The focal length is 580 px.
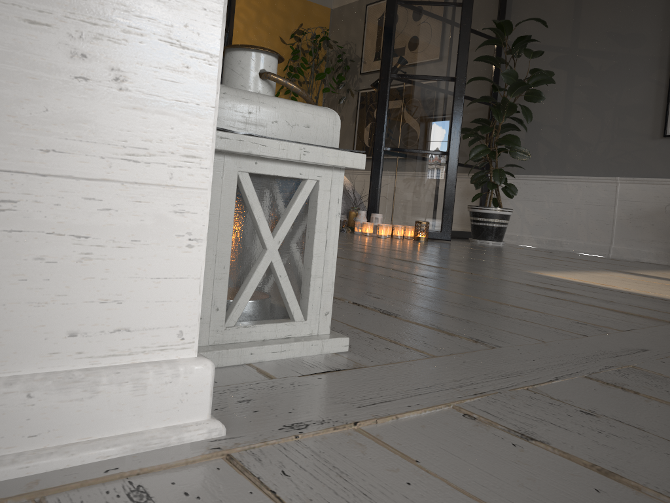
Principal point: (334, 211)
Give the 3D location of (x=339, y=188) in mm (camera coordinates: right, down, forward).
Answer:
(7, -37, 931)

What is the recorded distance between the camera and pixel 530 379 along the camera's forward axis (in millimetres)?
871

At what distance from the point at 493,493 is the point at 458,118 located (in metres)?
3.98

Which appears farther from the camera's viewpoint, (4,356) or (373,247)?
(373,247)

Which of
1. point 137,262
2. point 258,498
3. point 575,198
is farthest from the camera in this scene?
point 575,198

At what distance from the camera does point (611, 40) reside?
4414mm

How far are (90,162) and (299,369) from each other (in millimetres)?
440

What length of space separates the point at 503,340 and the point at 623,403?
337 millimetres

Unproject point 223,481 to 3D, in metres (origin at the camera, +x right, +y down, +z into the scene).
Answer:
(-0.09, 0.23, 0.49)

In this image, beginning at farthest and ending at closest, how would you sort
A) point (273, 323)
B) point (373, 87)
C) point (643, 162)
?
point (373, 87), point (643, 162), point (273, 323)

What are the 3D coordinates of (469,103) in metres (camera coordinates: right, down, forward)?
(1.09, -0.88, 4.69)

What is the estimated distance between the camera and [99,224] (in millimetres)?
509

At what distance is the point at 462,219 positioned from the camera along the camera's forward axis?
16.6 ft

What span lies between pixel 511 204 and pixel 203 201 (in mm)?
4766

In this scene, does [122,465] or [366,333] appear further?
[366,333]

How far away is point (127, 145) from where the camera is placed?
1.70ft

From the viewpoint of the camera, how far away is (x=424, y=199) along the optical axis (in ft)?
14.3

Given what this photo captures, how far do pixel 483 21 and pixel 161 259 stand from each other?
198 inches

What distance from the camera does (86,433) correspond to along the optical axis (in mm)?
502

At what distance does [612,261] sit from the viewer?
12.5ft

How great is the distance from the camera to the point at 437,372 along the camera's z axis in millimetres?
865

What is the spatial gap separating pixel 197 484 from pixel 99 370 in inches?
5.1

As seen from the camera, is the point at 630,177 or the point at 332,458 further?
the point at 630,177
